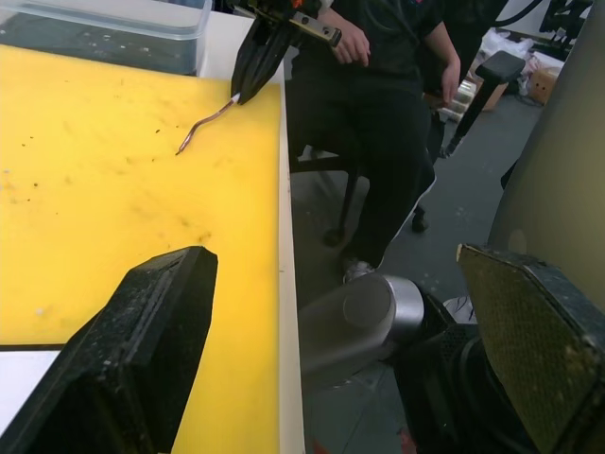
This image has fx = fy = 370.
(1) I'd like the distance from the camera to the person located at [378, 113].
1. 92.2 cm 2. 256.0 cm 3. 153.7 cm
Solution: 1
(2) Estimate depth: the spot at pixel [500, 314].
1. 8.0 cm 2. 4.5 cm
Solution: 1
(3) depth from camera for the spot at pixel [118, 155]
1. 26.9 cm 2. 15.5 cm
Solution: 1
